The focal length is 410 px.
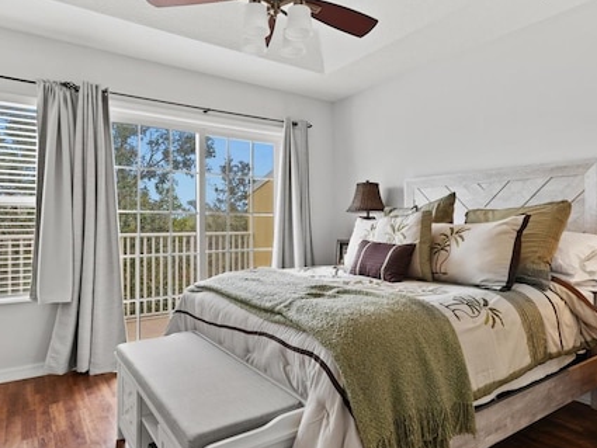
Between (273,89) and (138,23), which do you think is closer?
(138,23)

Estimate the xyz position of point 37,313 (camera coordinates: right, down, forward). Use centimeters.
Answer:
(-193, 66, 303)

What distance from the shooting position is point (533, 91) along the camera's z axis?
2.92m

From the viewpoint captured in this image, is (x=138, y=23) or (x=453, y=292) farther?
(x=138, y=23)

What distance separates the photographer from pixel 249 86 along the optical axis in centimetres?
405

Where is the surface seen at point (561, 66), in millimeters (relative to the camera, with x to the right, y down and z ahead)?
(1734, -1038, 2771)

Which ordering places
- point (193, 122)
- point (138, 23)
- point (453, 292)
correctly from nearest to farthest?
point (453, 292) < point (138, 23) < point (193, 122)

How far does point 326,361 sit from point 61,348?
2482 millimetres

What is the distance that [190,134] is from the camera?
3.80 metres

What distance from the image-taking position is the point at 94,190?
3083mm

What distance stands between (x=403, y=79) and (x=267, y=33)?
93.3 inches

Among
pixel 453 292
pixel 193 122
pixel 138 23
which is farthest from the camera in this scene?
pixel 193 122

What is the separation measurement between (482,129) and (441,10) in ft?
3.12

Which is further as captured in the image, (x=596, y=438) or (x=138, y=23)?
(x=138, y=23)

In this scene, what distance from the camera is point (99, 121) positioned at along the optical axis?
3.12 metres

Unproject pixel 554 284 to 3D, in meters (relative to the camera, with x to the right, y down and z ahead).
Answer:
(1.37, 0.32, 2.24)

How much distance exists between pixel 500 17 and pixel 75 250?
134 inches

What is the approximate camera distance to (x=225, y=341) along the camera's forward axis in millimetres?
1968

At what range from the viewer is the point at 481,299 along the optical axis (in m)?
1.92

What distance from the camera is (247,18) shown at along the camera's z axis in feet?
5.72

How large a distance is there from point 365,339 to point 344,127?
3.44 metres

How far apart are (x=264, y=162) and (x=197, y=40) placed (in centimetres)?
149

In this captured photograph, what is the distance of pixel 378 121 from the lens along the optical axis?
4.12m
